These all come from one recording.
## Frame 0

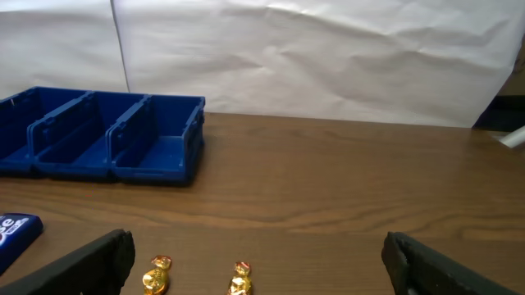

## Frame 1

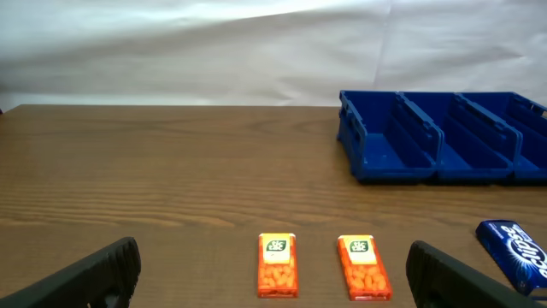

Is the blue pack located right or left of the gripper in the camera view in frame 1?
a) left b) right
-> b)
